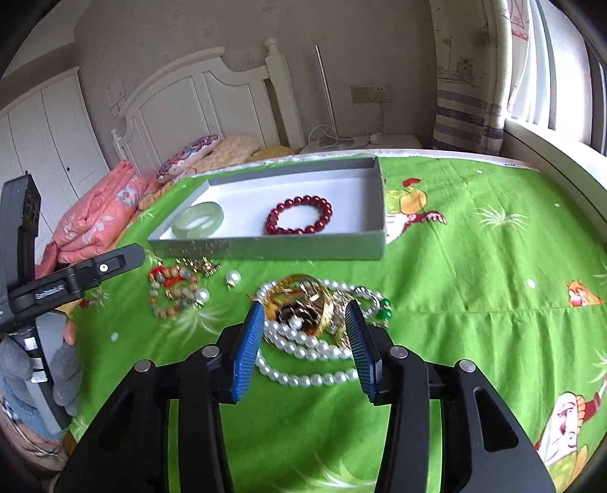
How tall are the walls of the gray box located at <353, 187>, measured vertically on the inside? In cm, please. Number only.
2.7

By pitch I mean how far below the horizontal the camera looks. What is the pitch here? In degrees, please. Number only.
39

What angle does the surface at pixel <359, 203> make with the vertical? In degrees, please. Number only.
88

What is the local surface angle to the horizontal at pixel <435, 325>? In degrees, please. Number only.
0

